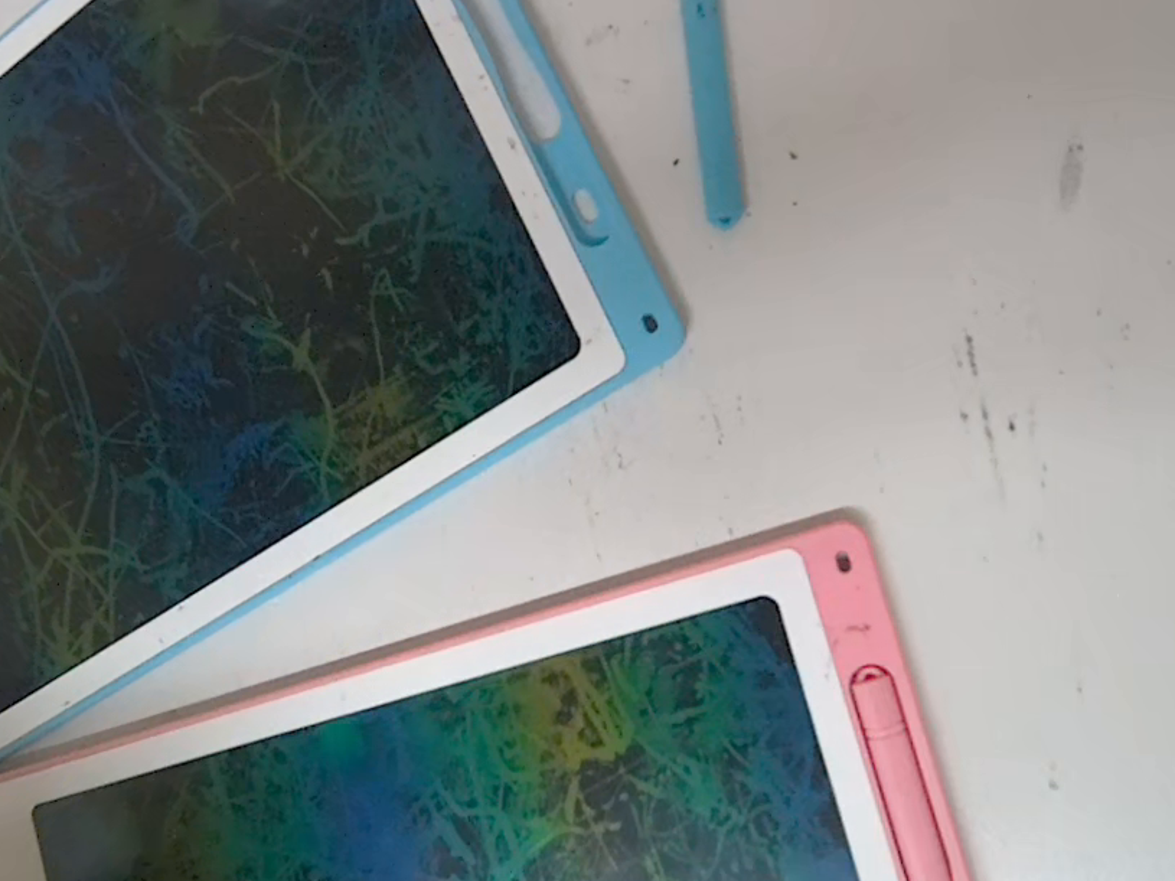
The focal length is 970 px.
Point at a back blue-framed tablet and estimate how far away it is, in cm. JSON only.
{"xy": [232, 260], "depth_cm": 27.8}
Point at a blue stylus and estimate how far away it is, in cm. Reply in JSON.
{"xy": [723, 176], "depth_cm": 23.9}
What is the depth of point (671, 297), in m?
0.244
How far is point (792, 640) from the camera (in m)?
0.233
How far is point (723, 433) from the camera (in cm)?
24.0
